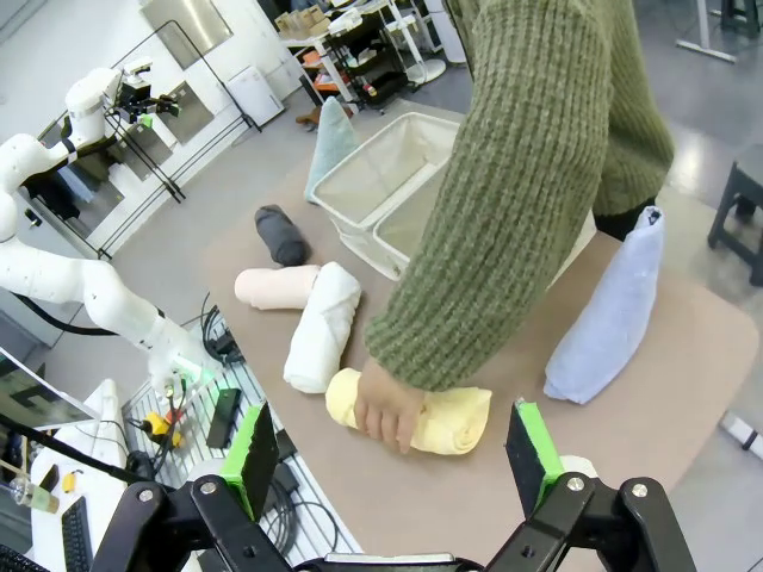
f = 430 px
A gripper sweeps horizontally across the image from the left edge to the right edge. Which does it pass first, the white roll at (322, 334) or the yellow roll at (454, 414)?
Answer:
the white roll
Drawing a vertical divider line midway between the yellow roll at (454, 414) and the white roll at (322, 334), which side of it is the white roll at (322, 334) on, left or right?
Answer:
left
